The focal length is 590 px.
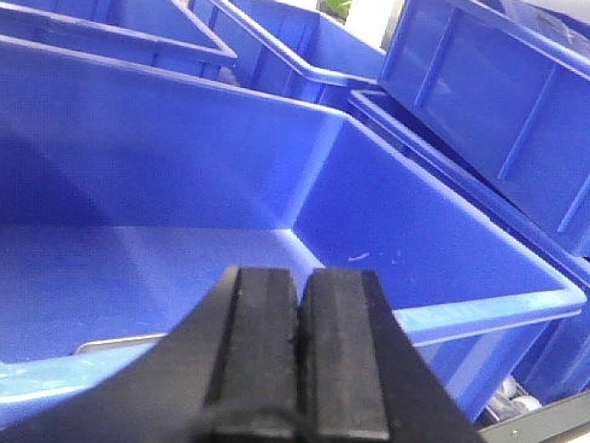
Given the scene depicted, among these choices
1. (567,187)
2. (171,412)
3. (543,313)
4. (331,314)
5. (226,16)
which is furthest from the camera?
(226,16)

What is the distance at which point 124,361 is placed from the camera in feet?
0.738

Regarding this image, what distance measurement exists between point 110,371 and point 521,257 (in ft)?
1.311

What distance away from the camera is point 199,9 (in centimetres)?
107.7

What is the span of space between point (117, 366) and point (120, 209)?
1.281 feet

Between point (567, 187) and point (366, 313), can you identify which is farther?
point (567, 187)

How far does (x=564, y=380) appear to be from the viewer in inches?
24.82

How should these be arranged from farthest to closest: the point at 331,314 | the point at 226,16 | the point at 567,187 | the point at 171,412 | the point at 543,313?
the point at 226,16
the point at 567,187
the point at 543,313
the point at 331,314
the point at 171,412

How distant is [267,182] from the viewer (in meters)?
0.685

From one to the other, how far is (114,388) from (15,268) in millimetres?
473

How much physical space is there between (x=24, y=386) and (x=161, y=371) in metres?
0.139

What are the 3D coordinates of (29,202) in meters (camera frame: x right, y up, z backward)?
(-0.240, 0.018, -0.537)

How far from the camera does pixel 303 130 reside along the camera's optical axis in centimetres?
67.7

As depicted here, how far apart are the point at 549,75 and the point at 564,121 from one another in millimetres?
52

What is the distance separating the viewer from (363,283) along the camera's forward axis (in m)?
0.112

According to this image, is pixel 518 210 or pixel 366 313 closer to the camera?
pixel 366 313

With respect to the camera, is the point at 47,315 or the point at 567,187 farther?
the point at 567,187

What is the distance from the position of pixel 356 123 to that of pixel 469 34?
189mm

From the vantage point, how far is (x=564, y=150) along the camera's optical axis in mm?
613

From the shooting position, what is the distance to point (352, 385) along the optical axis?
85 mm

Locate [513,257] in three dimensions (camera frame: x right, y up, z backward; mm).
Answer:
(191, -31, -529)

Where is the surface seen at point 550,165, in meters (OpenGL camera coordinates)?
(0.267, 0.059, -0.628)

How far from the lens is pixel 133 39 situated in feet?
1.982
